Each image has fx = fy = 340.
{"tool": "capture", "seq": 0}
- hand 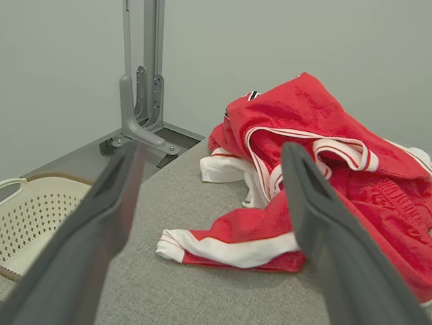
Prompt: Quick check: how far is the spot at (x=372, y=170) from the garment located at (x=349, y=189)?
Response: 2.8cm

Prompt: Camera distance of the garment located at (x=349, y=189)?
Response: 31.2cm

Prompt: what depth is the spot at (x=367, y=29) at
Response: 72.9cm

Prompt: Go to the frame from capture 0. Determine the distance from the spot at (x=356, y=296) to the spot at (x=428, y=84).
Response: 79.8cm

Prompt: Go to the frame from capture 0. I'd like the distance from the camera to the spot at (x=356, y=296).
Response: 6.5cm

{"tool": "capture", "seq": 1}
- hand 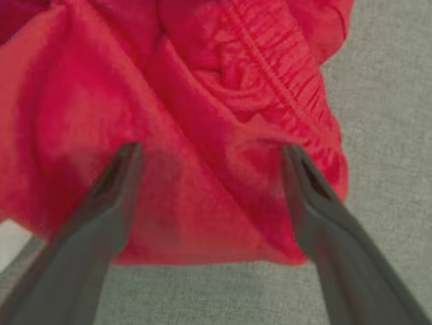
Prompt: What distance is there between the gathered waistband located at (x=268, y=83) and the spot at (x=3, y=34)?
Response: 8.5cm

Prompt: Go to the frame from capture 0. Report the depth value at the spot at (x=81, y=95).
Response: 87.4cm

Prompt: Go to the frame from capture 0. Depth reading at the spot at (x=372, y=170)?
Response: 29.4cm

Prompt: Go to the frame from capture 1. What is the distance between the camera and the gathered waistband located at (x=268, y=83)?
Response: 10.3cm

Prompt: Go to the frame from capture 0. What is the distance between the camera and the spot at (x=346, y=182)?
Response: 31.6cm

